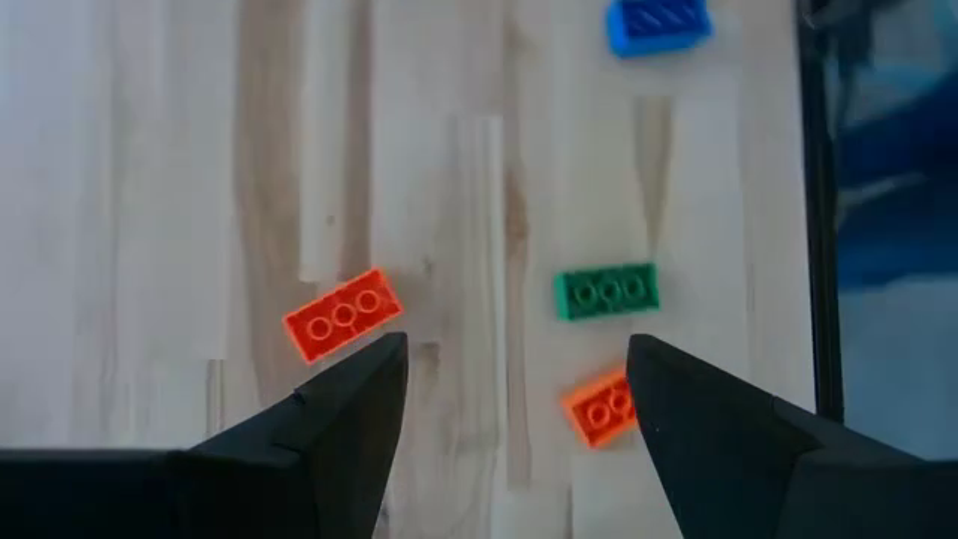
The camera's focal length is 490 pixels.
Quick one: is the red block leftward of the tool tip? (yes/no)
Answer: Yes.
How far forward, along the gripper's axis, is the red block from the tips of the jaws? Reply in plain English.
Answer: Something like 17.3 centimetres.
